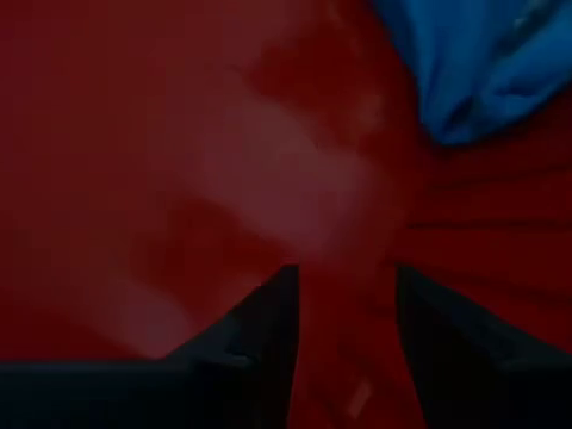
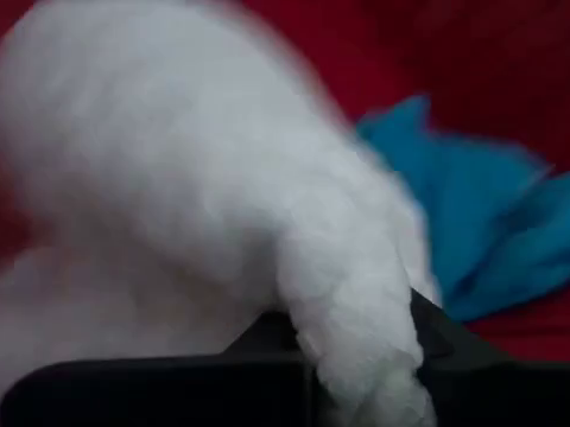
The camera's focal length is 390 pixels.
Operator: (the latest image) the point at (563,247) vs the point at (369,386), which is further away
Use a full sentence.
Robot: Looking at the point at (563,247) and the point at (369,386), the one further back is the point at (563,247).
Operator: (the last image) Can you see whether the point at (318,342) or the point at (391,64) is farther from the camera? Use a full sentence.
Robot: When the point at (318,342) and the point at (391,64) are compared by camera distance, the farther is the point at (391,64).
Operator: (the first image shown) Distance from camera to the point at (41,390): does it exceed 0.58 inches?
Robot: yep
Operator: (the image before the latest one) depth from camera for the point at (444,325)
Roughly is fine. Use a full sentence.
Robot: The estimated depth of the point at (444,325) from the camera is 3 inches.
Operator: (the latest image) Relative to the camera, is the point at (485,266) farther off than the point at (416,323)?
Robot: yep
